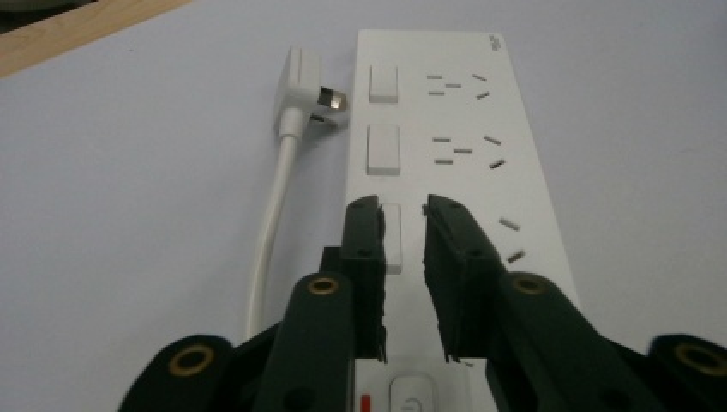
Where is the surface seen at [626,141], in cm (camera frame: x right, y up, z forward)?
(14.5, 3.6, 20.4)

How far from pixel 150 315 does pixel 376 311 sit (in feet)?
0.39

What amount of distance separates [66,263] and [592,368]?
0.649ft

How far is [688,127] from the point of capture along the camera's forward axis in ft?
0.69

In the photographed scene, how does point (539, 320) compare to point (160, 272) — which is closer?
point (539, 320)

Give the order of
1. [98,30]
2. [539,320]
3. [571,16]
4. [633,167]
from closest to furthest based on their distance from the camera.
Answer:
[539,320]
[633,167]
[571,16]
[98,30]

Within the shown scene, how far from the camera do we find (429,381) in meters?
0.11

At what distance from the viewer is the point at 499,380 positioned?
7.0 centimetres

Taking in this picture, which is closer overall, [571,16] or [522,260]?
[522,260]

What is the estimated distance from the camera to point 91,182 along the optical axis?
187 mm

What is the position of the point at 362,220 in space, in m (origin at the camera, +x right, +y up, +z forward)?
(0.000, -0.003, 0.091)

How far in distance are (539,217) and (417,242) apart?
0.05 m

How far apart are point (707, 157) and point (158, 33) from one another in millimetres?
344

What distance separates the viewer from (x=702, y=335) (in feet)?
0.48

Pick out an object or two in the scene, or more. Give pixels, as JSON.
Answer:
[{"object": "white cord", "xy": [273, 220]}]

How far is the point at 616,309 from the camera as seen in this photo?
153 millimetres

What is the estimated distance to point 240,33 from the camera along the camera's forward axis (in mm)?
256

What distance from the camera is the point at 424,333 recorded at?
0.12m
